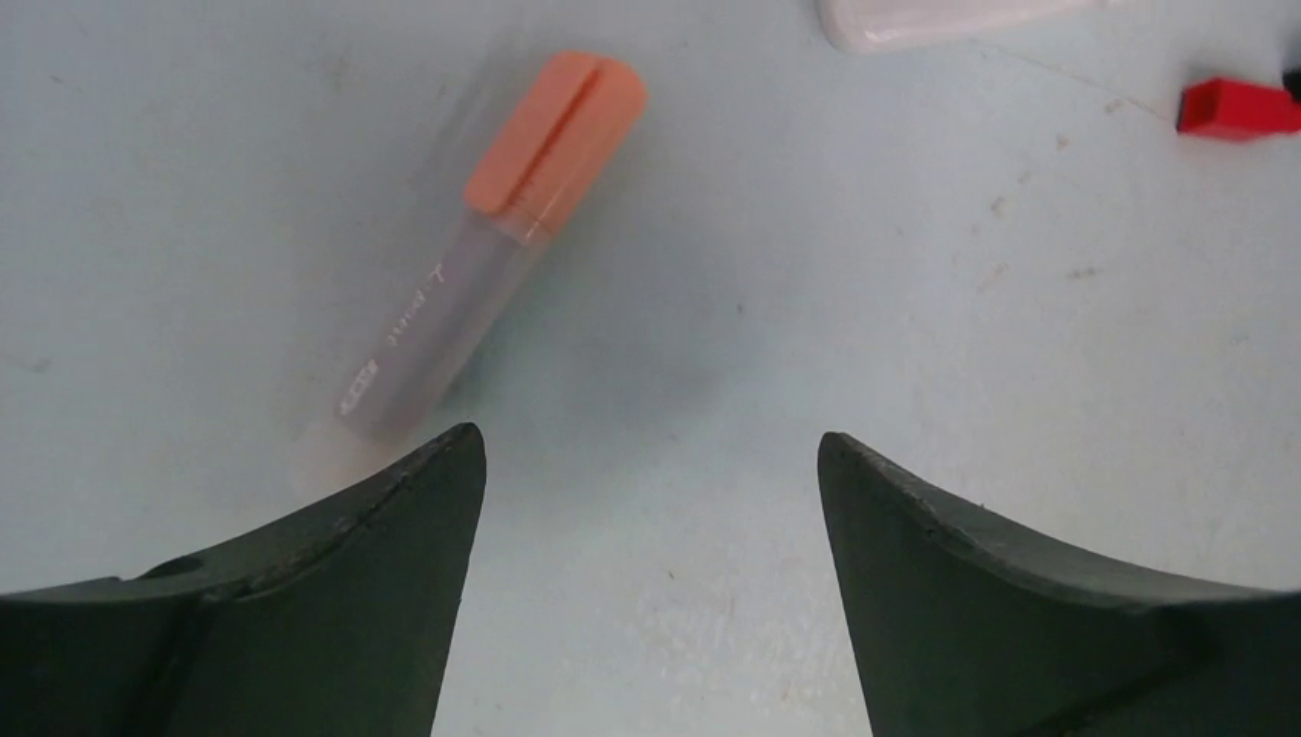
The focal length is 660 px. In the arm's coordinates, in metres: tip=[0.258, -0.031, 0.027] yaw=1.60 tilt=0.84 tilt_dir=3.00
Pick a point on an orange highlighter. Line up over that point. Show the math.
Orange highlighter: at (571, 122)
Spot straight below the gripper: (632, 435)
Gap right in the image ≈ -0.016 m
Gap up in the image ≈ 0.073 m
Image right, in the arm's axes = (cos(yaw), sin(yaw)) = (cos(1.60), sin(1.60)) = (-0.029, 1.000)
Image up, in the arm's axes = (-sin(yaw), cos(yaw)) = (-1.000, -0.029)
Move = gap right · image right + gap up · image up = -0.016 · (-0.029, 1.000) + 0.073 · (-1.000, -0.029) = (-0.073, -0.018) m
New position = tip + move = (0.258, -0.031) + (-0.073, -0.018) = (0.185, -0.049) m
Distance to move = √((-0.073)² + (-0.018)²) = 0.075 m
Already lined up (within 0.02 m)? 0.075 ≥ 0.02, so no
